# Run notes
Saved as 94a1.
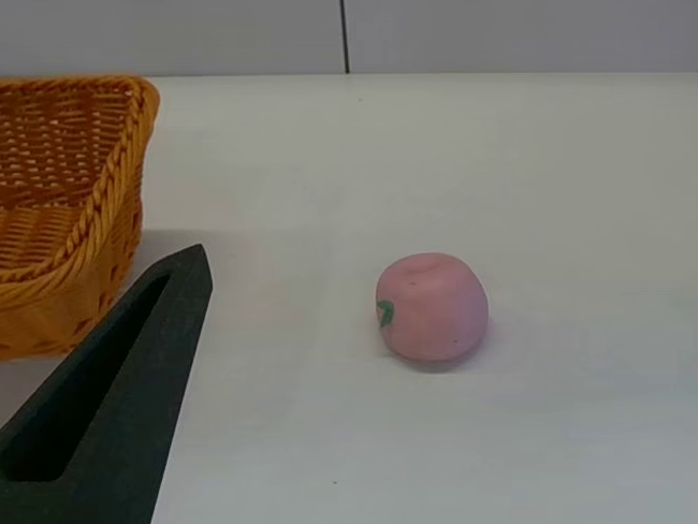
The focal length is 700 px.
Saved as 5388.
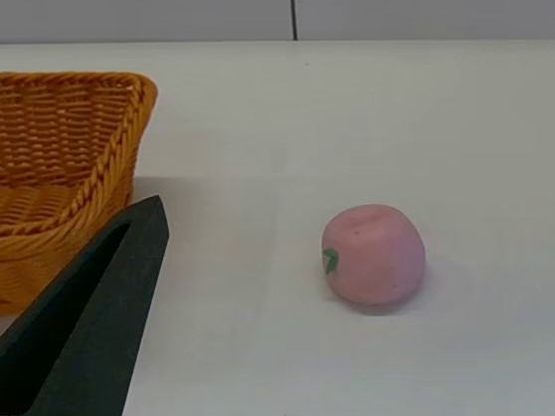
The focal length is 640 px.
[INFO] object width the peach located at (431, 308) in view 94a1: 6.2 centimeters
